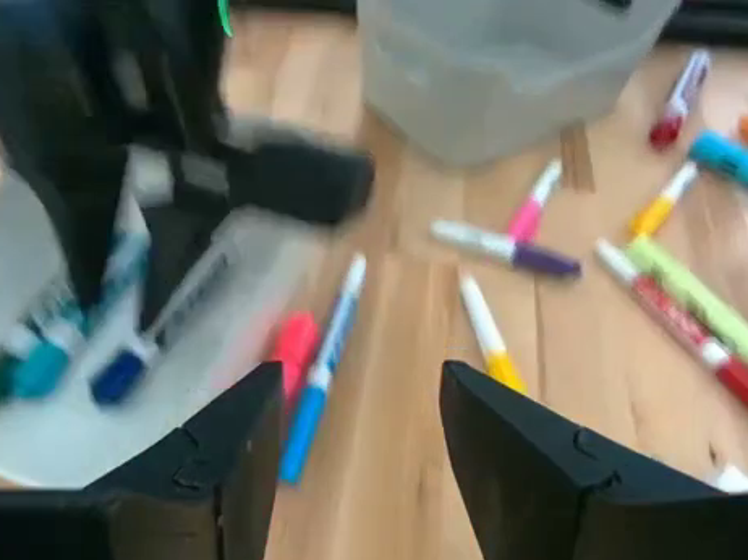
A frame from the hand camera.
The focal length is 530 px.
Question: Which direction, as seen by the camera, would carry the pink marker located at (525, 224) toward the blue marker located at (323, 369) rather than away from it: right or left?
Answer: Left.

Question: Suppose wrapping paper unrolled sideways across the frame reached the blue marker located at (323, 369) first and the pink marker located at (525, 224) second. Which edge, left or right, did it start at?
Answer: Left.

